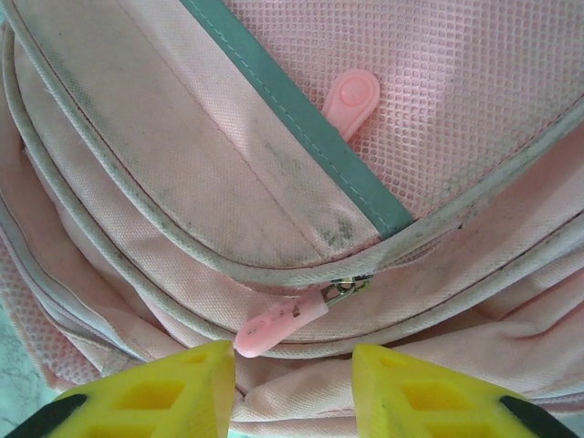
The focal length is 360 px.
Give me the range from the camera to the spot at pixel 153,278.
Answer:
~4.7 inches
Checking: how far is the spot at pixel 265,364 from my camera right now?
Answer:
~5.1 inches
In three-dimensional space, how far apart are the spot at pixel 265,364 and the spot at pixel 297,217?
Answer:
~2.4 inches
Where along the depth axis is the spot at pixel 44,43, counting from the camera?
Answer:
~4.5 inches
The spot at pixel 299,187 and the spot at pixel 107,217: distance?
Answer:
~2.7 inches
